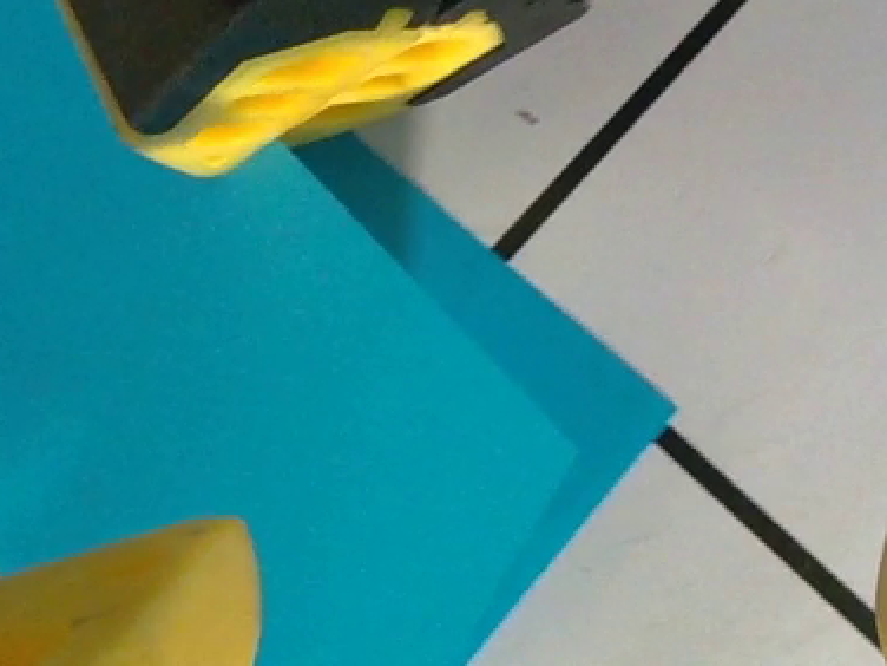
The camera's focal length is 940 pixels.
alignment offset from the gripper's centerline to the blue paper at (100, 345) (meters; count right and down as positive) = -0.08, 0.02
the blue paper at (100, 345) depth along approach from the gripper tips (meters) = 0.07
